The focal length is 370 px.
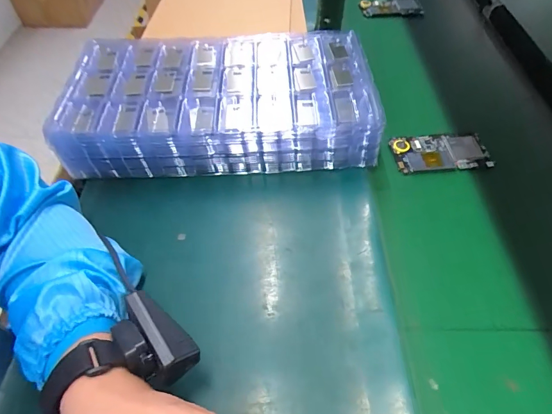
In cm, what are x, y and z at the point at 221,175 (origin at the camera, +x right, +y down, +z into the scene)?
(-6.9, -4.0, 47.0)

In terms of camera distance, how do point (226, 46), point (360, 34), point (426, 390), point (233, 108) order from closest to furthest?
point (426, 390) < point (233, 108) < point (226, 46) < point (360, 34)

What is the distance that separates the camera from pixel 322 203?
443mm

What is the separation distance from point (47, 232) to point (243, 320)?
0.647ft

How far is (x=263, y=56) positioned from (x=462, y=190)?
0.335 m

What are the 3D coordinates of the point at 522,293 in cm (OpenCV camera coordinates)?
(25.8, 9.0, 38.7)

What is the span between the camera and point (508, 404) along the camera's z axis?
12.44 inches

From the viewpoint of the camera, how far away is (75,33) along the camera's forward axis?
2289mm

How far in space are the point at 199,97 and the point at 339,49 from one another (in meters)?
0.209

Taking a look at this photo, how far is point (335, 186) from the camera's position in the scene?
1.518 feet

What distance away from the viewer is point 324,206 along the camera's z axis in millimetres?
439

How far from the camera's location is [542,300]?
387 mm

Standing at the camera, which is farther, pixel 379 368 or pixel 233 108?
pixel 233 108

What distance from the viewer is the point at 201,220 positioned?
0.438 meters

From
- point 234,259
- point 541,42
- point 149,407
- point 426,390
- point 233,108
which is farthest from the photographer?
point 541,42

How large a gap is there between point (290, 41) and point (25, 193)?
38.2cm

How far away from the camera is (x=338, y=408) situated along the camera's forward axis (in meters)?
0.306

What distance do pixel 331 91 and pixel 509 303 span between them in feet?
0.987

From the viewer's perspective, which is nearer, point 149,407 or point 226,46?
point 149,407

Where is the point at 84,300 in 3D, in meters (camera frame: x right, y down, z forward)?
(-0.146, 0.071, 0.284)

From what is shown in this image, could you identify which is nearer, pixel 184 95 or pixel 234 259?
pixel 234 259

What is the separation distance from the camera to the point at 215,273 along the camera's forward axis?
39.6 centimetres

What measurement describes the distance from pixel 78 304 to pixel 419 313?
30.0cm
